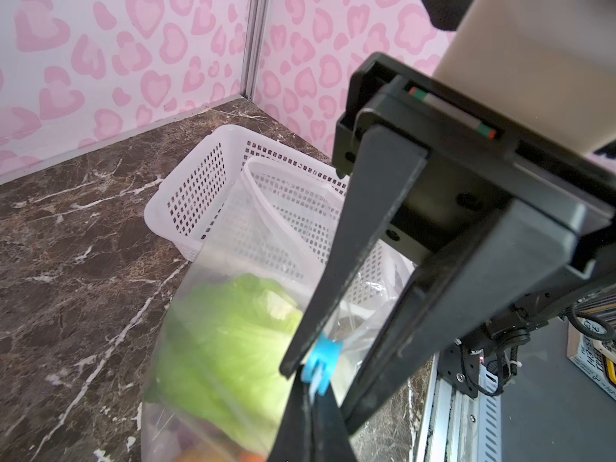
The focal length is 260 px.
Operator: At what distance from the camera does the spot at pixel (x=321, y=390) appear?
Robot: 3.1 inches.
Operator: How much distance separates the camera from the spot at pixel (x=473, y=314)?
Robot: 2.8 inches.
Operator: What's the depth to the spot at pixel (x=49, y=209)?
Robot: 15.5 inches.
